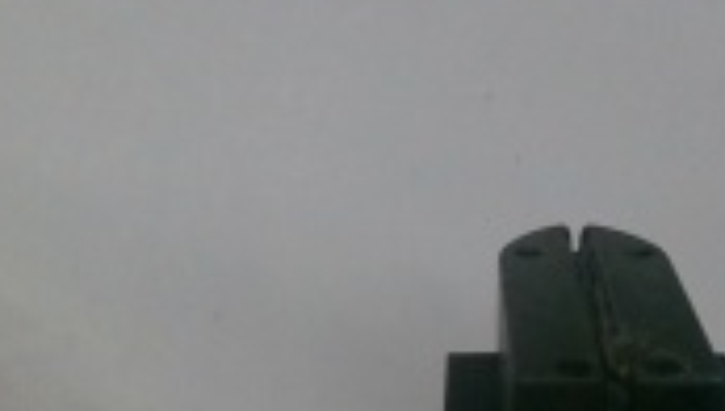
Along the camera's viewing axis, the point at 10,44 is 7.9 inches out.
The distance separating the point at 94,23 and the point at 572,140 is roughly 4.1 inches.
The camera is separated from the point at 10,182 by 7.0 inches.
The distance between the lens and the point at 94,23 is 8.1 inches.
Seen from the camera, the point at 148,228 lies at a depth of 6.7 inches.
